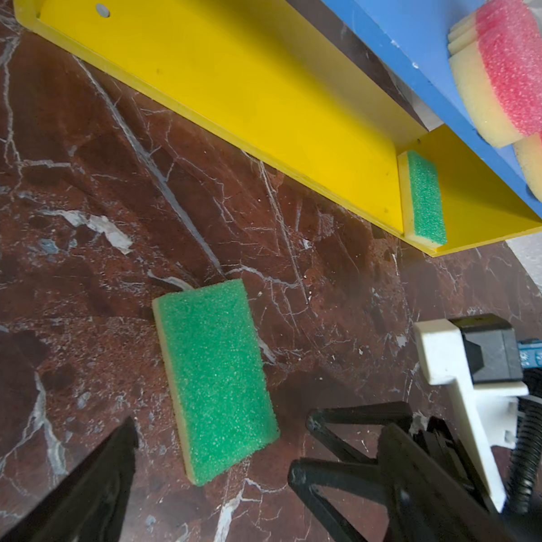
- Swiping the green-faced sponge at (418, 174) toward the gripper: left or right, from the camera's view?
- Left
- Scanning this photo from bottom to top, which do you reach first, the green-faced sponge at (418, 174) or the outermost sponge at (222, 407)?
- The outermost sponge
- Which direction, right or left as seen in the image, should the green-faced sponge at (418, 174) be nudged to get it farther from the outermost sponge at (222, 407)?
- Right
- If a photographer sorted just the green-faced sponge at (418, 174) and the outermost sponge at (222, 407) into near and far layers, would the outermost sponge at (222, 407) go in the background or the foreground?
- The foreground
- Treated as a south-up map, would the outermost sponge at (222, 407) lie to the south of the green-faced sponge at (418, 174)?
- No
